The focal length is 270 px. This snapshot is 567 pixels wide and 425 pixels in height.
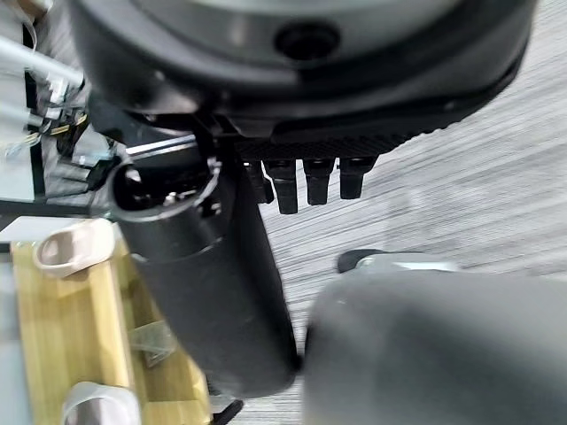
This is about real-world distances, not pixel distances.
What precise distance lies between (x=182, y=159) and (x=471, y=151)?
0.602m

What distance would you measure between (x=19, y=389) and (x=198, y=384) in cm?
36.9

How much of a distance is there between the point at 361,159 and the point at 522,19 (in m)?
0.072

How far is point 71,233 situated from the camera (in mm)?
576

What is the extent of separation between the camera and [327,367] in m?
0.089

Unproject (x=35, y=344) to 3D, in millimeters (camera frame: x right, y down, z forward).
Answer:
(-535, 267, 576)

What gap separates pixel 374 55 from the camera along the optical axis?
0.135 feet

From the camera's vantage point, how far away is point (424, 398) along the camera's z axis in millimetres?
50

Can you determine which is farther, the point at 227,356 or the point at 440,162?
the point at 440,162

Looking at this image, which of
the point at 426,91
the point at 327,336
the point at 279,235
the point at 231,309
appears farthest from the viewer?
the point at 279,235

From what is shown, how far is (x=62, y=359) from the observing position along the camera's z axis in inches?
24.00

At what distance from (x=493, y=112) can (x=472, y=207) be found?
0.588 ft

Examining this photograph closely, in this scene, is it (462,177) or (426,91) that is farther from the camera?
(462,177)

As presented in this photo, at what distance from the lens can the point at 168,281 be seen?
0.201ft

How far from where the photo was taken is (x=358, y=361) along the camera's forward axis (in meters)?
0.063

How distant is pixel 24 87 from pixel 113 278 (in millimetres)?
1211

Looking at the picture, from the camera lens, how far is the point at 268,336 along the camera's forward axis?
78 millimetres

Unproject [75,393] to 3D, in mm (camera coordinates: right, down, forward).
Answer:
(-423, 353, 546)

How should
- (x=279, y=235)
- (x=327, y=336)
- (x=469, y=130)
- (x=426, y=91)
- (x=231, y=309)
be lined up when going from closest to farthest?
(x=426, y=91), (x=231, y=309), (x=327, y=336), (x=469, y=130), (x=279, y=235)

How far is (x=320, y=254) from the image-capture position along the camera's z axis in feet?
2.112

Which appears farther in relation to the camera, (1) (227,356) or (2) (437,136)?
(2) (437,136)

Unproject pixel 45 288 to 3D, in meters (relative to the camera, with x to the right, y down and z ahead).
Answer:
(-0.554, 0.154, 0.626)

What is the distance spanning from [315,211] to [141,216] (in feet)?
2.015
